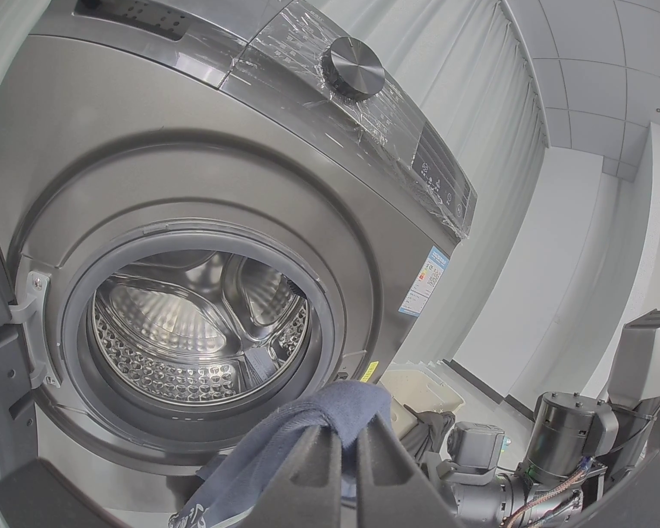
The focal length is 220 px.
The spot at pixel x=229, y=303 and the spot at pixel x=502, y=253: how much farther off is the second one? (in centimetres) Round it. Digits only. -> 130
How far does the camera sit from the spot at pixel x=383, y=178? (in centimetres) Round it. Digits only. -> 22
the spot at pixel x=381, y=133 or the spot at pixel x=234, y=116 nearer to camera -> spot at pixel x=234, y=116
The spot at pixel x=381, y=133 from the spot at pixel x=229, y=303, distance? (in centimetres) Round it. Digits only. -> 46
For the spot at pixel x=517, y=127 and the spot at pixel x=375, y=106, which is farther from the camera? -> spot at pixel x=517, y=127
